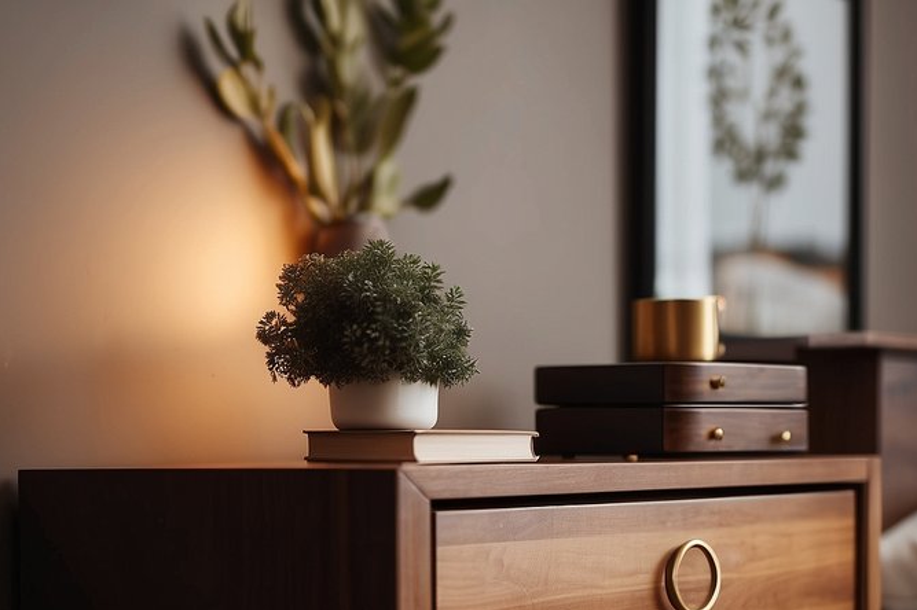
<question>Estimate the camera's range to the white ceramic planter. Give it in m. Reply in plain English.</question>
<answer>It's 1.80 meters away.</answer>
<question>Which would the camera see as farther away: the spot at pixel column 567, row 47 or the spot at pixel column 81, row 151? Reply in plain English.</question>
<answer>It's the spot at pixel column 567, row 47.</answer>
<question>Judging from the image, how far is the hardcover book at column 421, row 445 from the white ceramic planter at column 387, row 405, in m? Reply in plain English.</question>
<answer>Best guess: 0.06 meters.</answer>
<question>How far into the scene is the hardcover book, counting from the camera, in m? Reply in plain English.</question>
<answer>Close to 1.75 meters.</answer>
